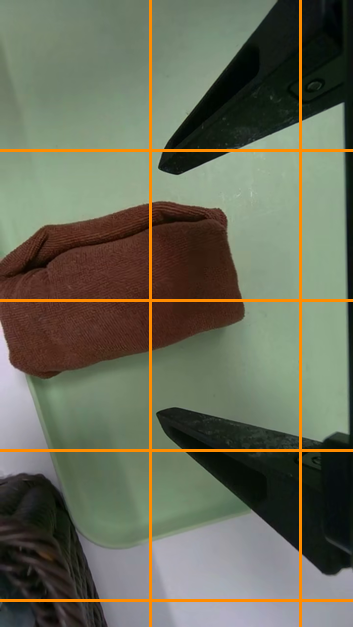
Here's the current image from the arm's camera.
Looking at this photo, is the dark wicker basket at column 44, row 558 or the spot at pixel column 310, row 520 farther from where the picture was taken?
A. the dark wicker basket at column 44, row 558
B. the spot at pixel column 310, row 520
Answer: A
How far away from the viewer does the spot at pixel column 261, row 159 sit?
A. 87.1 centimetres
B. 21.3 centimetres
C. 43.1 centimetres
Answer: B
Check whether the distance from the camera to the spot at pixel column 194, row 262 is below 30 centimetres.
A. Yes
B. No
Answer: A
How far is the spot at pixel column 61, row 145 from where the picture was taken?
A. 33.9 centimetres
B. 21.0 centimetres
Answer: B
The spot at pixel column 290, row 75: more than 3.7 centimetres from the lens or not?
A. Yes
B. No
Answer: A
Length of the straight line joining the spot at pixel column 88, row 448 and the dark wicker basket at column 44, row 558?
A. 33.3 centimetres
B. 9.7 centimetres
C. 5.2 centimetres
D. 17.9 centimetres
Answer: B
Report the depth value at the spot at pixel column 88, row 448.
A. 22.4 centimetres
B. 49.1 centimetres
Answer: A
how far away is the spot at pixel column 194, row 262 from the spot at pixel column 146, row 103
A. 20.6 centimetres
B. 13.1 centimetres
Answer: B
